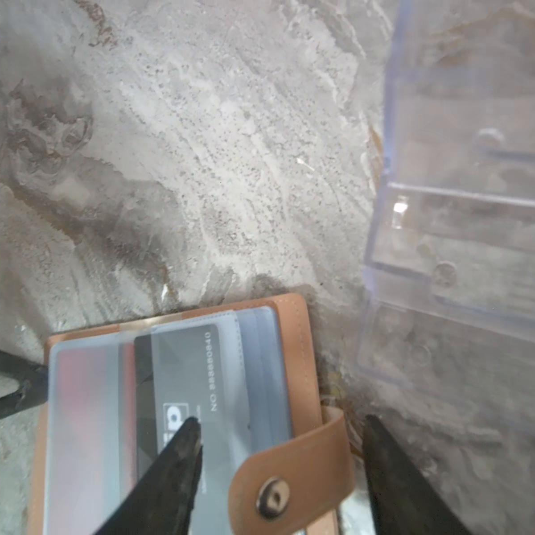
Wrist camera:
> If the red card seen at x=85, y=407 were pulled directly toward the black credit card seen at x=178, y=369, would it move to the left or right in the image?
right
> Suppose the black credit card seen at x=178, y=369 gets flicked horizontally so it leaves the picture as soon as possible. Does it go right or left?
left
